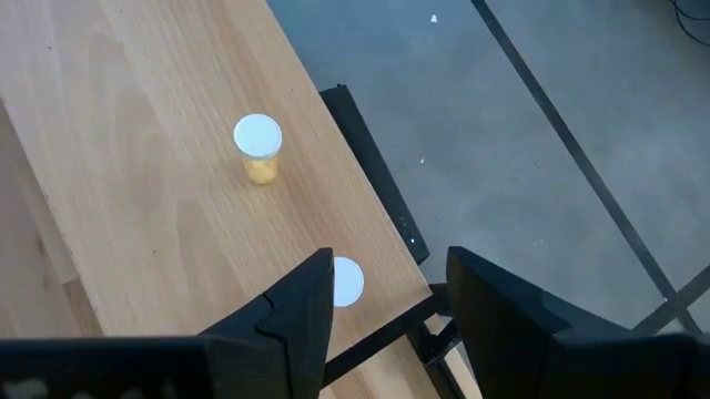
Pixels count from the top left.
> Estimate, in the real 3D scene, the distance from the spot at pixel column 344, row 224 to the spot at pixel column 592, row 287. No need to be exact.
1587 mm
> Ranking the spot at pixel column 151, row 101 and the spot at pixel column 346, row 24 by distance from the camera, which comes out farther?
the spot at pixel column 346, row 24
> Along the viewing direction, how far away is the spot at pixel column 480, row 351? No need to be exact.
83 mm
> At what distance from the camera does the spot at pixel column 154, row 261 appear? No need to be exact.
230 mm
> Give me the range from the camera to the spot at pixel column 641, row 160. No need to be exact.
1726 mm
